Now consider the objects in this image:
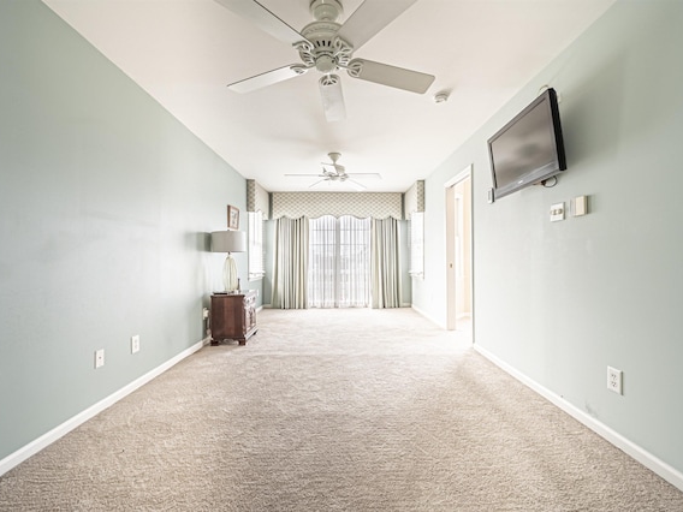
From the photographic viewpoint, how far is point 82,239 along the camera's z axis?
222 centimetres

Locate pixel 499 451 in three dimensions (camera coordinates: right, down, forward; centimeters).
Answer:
(83, 103, 180)

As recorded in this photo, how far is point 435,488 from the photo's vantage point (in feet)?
4.98

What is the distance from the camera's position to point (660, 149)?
1.59 meters

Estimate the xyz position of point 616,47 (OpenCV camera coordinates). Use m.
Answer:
(1.50, -1.14, 1.85)

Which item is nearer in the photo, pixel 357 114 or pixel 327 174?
pixel 357 114

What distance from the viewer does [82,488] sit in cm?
155

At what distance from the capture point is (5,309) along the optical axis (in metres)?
1.72

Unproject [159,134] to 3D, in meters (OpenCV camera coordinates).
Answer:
(-1.65, -1.11, 3.15)

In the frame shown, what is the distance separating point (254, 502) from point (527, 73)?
3219mm

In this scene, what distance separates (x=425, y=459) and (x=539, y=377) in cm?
137

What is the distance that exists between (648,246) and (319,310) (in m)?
5.71

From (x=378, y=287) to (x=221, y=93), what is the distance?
16.6ft

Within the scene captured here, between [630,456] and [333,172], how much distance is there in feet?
14.3

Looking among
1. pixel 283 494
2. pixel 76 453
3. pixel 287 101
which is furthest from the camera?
pixel 287 101

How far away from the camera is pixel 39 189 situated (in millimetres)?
1912

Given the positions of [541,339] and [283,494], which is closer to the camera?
[283,494]

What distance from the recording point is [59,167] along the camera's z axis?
205 cm

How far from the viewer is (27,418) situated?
1.82m

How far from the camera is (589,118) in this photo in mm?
2056

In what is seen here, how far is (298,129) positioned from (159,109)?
1318 millimetres

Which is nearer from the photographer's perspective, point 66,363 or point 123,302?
point 66,363

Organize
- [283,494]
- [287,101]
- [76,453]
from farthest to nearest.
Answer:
1. [287,101]
2. [76,453]
3. [283,494]
